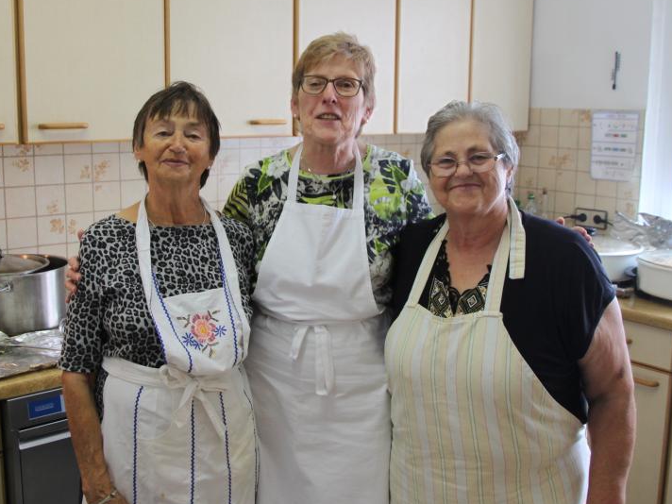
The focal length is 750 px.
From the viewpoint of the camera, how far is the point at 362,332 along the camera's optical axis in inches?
59.0

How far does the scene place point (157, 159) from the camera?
1354 millimetres

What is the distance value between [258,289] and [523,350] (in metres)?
0.52

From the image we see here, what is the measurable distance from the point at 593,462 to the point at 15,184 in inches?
67.1

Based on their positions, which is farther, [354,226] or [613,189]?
[613,189]

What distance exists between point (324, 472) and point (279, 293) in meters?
0.36

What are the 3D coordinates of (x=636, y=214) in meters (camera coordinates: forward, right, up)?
(2.95, 1.15, 0.14)

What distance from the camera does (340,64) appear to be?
1470 mm

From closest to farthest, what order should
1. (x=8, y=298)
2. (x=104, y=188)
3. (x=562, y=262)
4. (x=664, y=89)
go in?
1. (x=562, y=262)
2. (x=8, y=298)
3. (x=104, y=188)
4. (x=664, y=89)

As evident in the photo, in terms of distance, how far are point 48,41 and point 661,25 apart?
7.17ft

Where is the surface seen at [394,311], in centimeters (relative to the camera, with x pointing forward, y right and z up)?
(153, 12, -12)

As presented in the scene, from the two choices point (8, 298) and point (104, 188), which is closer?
point (8, 298)

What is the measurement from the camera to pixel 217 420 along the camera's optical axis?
138 cm

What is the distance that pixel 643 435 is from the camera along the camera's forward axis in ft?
8.20

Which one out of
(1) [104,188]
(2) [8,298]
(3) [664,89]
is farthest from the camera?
(3) [664,89]

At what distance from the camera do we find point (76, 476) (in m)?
1.88

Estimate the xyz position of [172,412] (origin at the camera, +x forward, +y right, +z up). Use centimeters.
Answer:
(134, -29, -29)

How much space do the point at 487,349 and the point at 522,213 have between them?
10.7 inches

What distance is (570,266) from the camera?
4.40 feet

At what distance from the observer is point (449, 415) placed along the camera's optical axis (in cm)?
137

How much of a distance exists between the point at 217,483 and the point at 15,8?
4.06ft

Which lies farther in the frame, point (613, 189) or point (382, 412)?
point (613, 189)

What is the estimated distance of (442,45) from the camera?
2.76m
